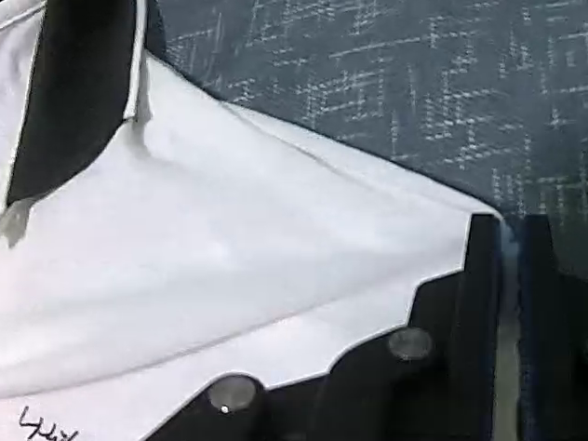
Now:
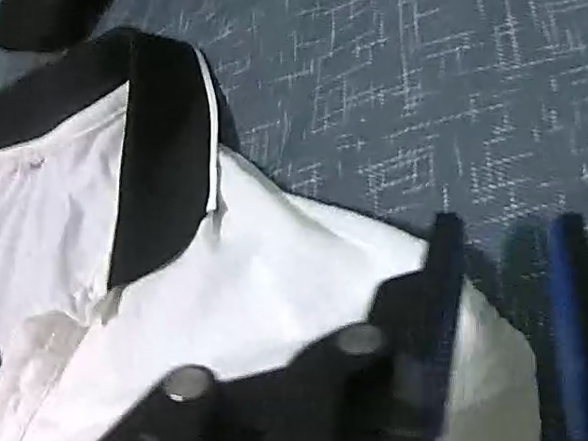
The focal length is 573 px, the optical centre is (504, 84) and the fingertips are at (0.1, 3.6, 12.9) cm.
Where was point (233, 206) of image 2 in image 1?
[154, 118]
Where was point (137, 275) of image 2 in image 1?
[40, 191]
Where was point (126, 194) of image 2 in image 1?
[36, 99]
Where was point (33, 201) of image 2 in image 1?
out of view
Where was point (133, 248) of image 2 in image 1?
[38, 160]
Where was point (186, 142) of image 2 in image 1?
[107, 45]
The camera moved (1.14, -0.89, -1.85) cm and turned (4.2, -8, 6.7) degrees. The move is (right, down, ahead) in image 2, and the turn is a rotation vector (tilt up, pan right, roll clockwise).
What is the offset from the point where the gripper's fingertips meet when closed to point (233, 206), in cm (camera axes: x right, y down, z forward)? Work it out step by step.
Match in image 1: (154, 118)
Lens distortion: too large to triangulate
Depth by eye ~ 17.0 cm
Right of the camera ~ -8.9 cm
Down from the camera ~ 4.0 cm
Offset = (right, down, depth) - fingertips = (-8.9, 4.0, 17.0) - (0.1, 3.6, 12.9) = (-9.0, 0.4, 4.1) cm
Between the fingers? no
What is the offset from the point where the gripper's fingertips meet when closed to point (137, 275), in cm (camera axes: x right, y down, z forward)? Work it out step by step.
Match in image 1: (40, 191)
Lens distortion: too large to triangulate
Depth by eye ~ 16.7 cm
Right of the camera ~ -13.3 cm
Down from the camera ~ 6.9 cm
Offset = (right, down, depth) - fingertips = (-13.3, 6.9, 16.7) - (0.1, 3.6, 12.9) = (-13.4, 3.3, 3.8) cm
Between the fingers? no
